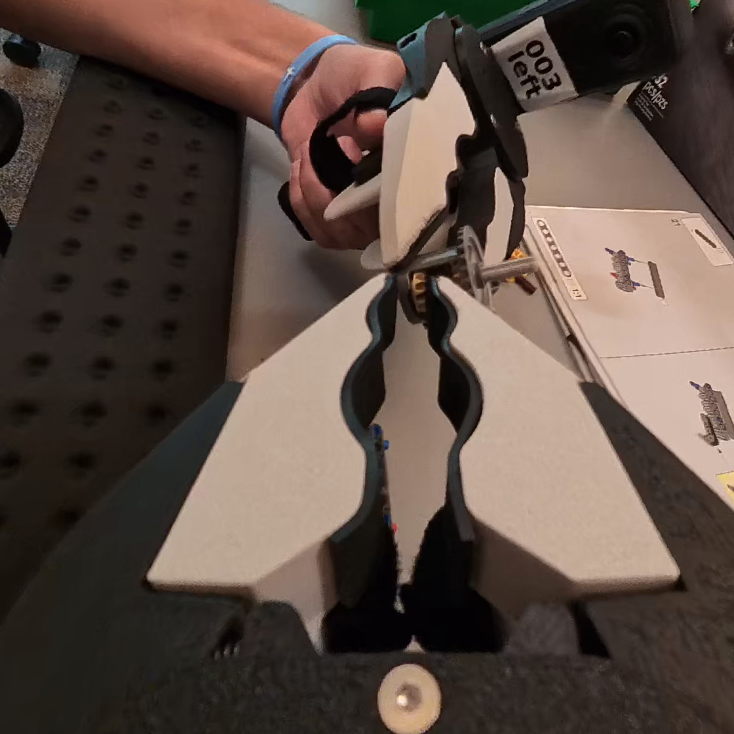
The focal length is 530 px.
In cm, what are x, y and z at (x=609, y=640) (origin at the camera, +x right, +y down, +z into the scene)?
(2.7, 3.0, 5.8)

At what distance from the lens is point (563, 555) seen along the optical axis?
2.59 inches

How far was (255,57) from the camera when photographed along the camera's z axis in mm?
301

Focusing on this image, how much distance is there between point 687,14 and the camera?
0.192 metres

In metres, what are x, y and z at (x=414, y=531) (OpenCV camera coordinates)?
(0.025, 0.077, 0.255)

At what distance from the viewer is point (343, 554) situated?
7.2 cm

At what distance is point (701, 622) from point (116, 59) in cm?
38.9

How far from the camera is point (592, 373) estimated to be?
0.324 meters

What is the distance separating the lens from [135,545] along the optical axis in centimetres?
7.3

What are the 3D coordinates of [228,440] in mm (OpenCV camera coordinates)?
(-21, 11, 87)

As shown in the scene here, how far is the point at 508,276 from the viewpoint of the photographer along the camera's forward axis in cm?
14.2

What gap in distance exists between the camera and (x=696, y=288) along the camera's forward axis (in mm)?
383

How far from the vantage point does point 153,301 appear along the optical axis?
0.259 m
